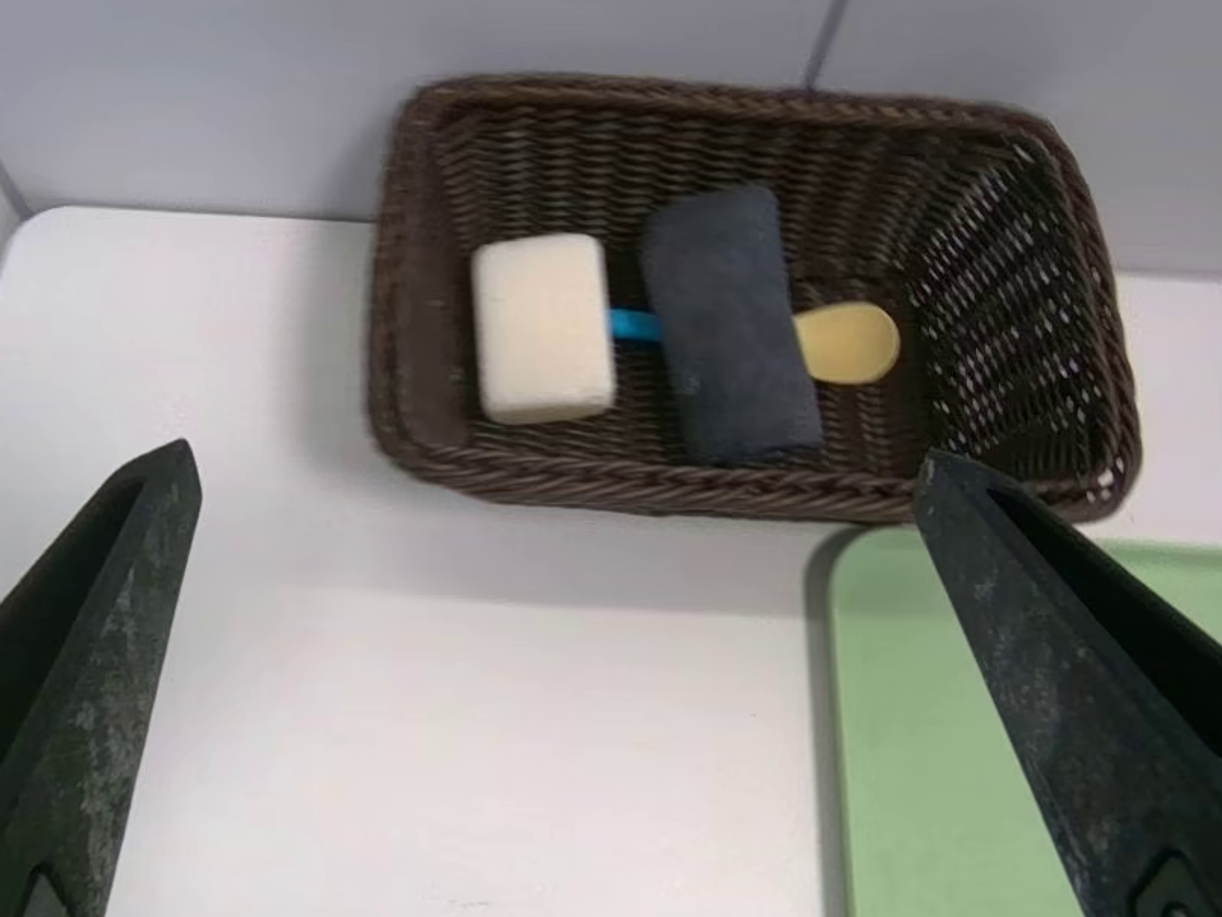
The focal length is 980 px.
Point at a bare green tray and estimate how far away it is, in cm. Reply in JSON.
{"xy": [944, 825], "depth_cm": 40.4}
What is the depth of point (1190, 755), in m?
0.075
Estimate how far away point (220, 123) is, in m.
0.480
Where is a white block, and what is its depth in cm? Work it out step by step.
Location: (544, 327)
Edge pixels: (537, 237), (550, 421)
Size in the image = √((550 - 537)² + (421 - 237)²) = 184 px
Physical size ≈ 8.9 cm
Distance = focal length × physical size / size in the image = 980 × 8.9 / 184 = 47.4 cm
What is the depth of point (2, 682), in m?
0.083
